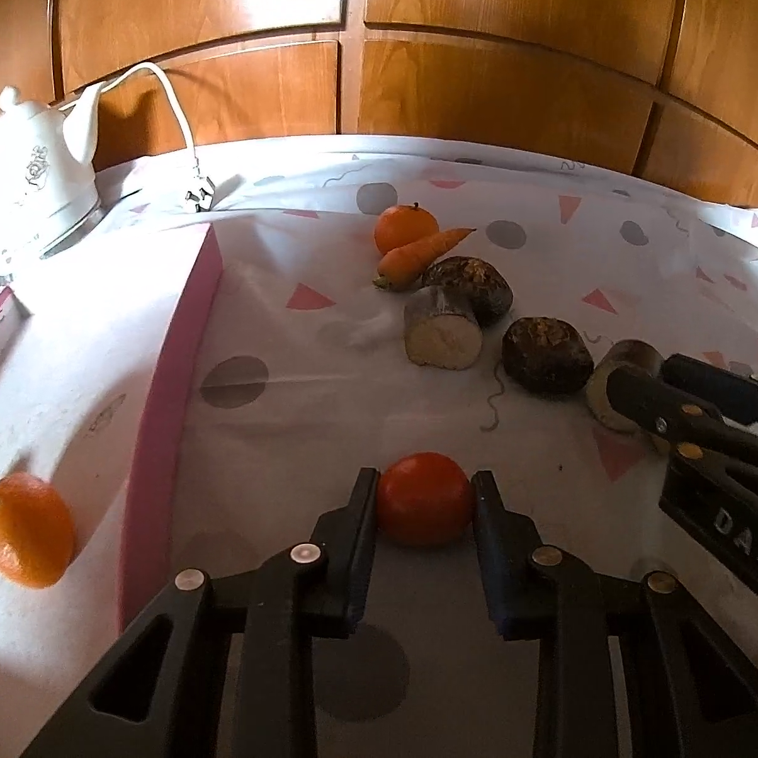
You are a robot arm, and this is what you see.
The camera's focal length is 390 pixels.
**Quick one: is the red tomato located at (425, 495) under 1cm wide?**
no

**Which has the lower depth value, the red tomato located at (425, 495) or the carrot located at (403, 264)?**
red tomato

